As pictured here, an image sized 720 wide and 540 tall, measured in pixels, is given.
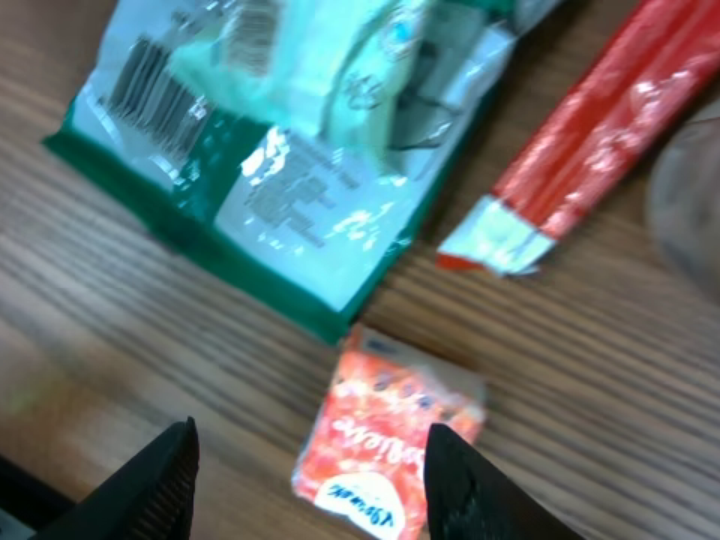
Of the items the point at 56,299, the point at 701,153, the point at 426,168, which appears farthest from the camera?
the point at 56,299

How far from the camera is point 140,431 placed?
241 millimetres

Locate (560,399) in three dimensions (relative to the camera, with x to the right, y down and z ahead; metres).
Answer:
(0.074, 0.048, 0.188)

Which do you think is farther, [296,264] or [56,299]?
[56,299]

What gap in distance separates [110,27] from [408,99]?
0.357 feet

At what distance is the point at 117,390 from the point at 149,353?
33 mm

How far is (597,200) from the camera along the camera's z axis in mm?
167

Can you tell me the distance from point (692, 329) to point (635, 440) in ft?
0.151

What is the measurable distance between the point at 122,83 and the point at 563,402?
7.90 inches

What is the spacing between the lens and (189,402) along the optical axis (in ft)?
0.749

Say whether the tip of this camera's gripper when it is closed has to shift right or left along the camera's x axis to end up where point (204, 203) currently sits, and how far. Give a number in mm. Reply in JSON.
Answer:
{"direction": "left", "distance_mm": 50}

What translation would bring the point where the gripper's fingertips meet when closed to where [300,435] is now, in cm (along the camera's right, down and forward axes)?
(-1.7, 4.1, 12.5)

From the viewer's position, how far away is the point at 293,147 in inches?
6.70

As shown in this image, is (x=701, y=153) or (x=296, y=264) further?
(x=296, y=264)

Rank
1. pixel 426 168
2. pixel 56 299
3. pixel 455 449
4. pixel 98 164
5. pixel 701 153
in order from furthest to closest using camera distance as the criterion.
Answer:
pixel 56 299 > pixel 98 164 > pixel 426 168 > pixel 701 153 > pixel 455 449

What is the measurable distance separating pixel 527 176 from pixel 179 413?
0.616 ft

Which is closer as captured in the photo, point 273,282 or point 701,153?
point 701,153

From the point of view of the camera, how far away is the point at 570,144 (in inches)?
6.05

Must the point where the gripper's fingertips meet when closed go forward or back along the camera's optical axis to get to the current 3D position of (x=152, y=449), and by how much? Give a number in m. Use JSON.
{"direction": "back", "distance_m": 0.018}

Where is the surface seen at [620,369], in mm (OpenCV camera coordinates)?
(91, 35, 181)

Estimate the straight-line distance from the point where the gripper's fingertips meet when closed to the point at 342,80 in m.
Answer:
0.094

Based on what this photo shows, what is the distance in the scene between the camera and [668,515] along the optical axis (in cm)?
19.2

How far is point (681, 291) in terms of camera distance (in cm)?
16.9

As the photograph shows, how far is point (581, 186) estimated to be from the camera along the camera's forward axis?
0.509 feet

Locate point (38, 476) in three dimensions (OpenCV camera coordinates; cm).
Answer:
(-19.1, 12.3, 26.9)

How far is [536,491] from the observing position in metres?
0.201
